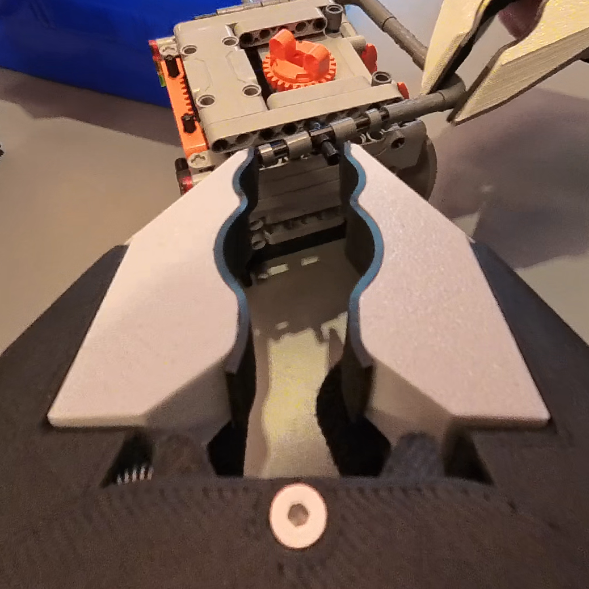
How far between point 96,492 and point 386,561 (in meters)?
0.03

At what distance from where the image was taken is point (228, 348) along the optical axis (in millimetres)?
76

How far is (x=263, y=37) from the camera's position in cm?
16.8

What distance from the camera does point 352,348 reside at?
0.08 m

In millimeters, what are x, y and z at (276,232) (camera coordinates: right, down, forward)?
(-8, -27, 186)

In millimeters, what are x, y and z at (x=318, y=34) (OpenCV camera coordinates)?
(10, -110, 173)

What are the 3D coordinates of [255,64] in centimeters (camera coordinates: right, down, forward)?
(-1.6, -9.4, 17.1)

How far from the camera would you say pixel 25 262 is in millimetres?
246

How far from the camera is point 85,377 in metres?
0.07

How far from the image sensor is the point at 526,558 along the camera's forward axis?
0.05m

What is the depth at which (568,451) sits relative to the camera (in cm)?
6.4

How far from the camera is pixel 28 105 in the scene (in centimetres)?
29.7

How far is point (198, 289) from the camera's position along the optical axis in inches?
3.33
